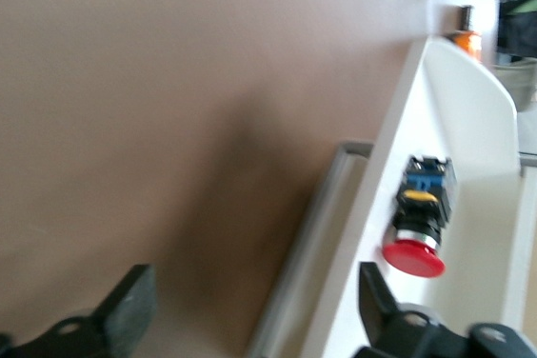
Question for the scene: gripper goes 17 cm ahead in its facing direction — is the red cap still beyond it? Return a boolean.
false
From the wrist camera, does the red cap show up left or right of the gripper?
right
